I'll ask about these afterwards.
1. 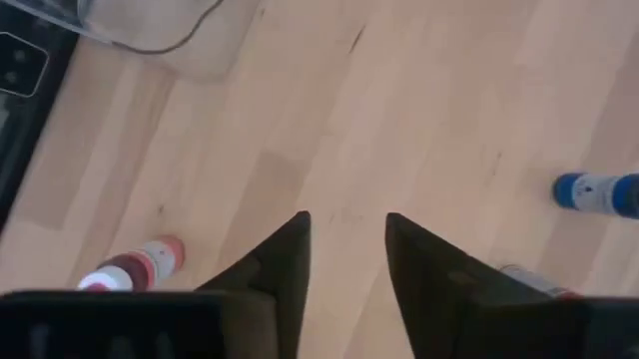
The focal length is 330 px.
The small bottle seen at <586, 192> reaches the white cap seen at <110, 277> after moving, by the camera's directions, 36 centimeters to the left, 5 centimeters down and 7 centimeters back.
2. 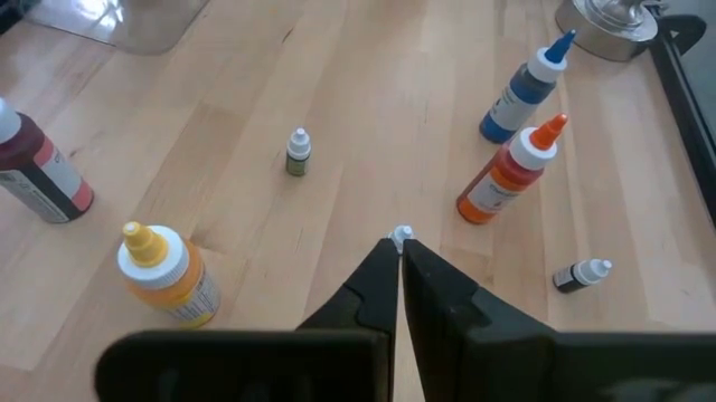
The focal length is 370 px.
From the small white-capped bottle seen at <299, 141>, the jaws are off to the right as seen in the photo.
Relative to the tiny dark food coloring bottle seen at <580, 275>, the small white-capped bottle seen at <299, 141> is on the left in the image.
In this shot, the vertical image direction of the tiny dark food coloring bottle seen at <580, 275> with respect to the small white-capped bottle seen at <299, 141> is down.
